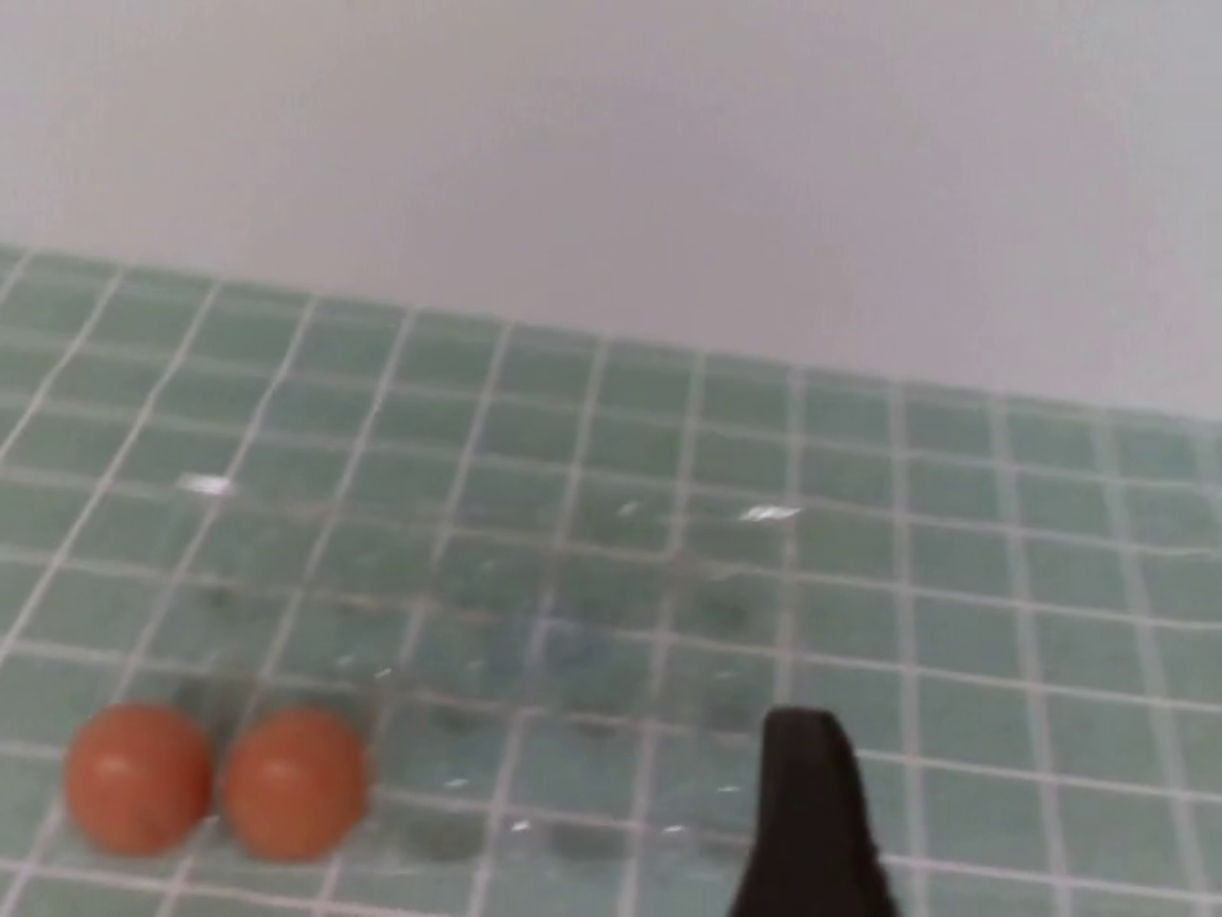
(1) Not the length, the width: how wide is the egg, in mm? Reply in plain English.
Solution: Close to 44 mm.
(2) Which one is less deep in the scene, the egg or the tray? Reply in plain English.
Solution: Pretty sure it's the egg.
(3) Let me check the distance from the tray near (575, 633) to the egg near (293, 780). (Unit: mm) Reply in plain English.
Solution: Straight line: 122 mm.
